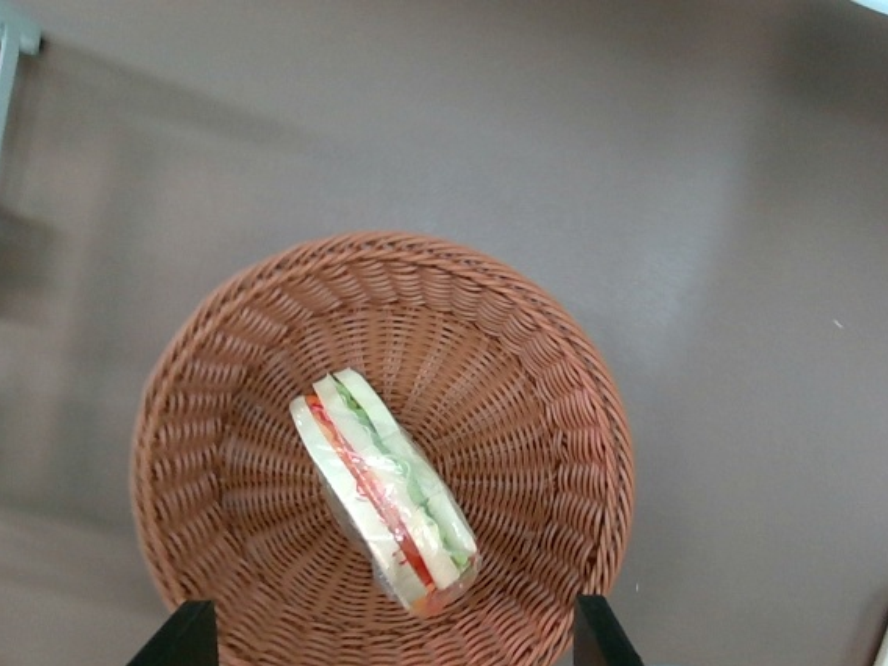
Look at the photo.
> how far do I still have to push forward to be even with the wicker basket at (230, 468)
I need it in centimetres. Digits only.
23.0
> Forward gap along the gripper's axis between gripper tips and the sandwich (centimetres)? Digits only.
14.6
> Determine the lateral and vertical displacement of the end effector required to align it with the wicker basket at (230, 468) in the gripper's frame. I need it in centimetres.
left: 12.1 and down: 4.1
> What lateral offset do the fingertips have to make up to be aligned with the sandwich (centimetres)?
left: 1.3
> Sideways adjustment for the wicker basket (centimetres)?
left: 12.1
